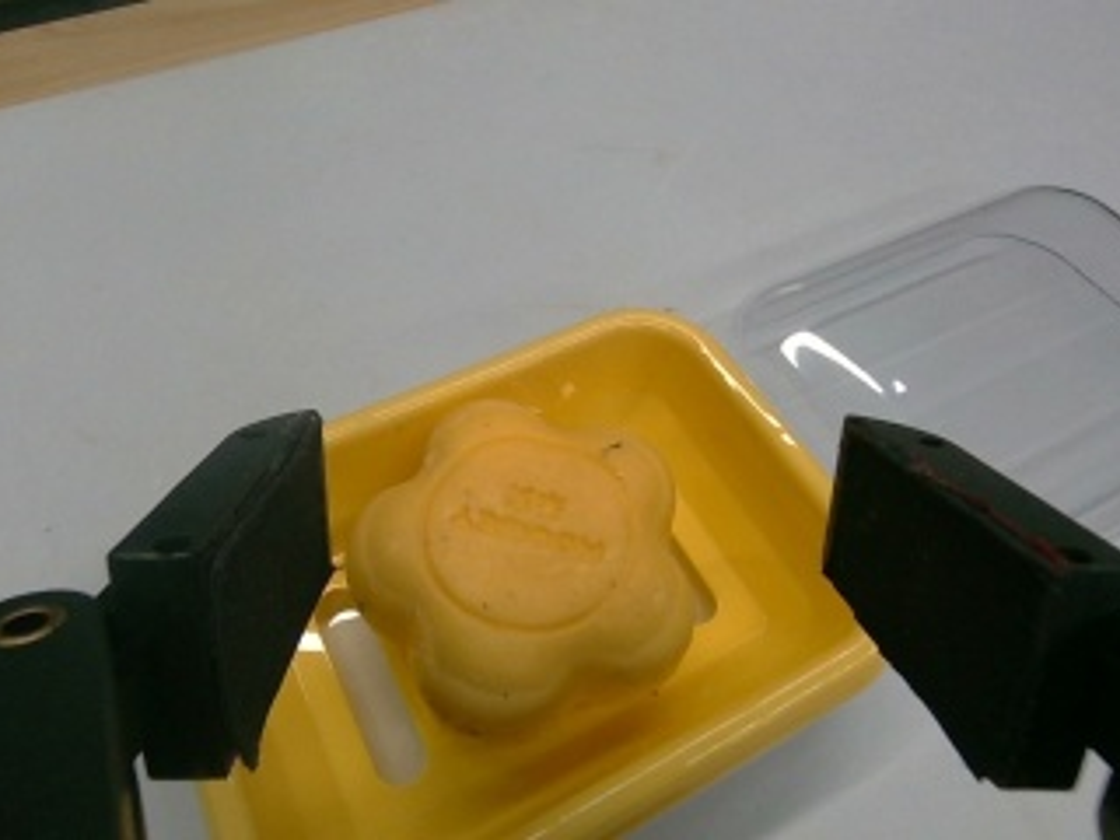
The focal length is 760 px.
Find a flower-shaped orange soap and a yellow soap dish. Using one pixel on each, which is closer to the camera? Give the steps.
Flower-shaped orange soap: at (523, 561), depth ≈ 13.1 cm
Yellow soap dish: at (743, 435), depth ≈ 16.5 cm
Comparison: 13.1 < 16.5
Closer to the camera: flower-shaped orange soap
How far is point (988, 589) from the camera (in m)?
0.071
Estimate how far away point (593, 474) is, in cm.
14.1
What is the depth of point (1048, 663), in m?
0.066
